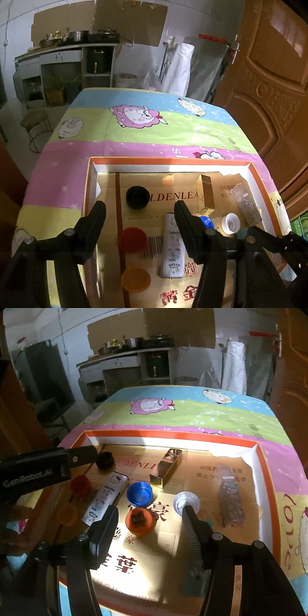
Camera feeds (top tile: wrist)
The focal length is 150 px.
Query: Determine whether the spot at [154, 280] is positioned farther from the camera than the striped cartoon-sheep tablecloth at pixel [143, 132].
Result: No
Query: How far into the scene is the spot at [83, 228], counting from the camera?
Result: That's 7.3 cm.
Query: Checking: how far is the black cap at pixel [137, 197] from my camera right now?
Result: Looks like 17.2 cm.
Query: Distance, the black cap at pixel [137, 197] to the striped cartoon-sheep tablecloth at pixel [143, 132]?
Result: roughly 15.0 cm
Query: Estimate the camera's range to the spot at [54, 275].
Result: Estimated at 8.7 cm.
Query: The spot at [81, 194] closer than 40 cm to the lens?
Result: Yes
